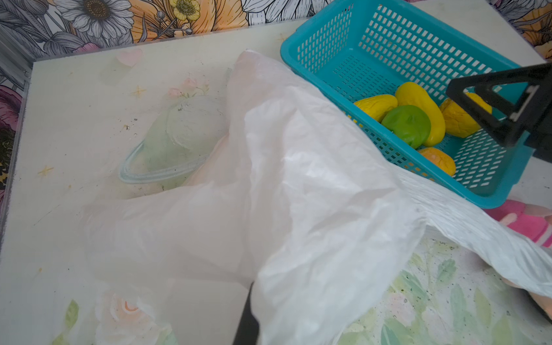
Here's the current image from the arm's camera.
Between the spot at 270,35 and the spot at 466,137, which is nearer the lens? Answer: The spot at 466,137
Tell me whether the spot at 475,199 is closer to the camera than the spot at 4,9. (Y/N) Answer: Y
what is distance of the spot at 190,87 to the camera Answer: 43.1cm
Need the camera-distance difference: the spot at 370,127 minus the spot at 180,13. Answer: -16.3cm
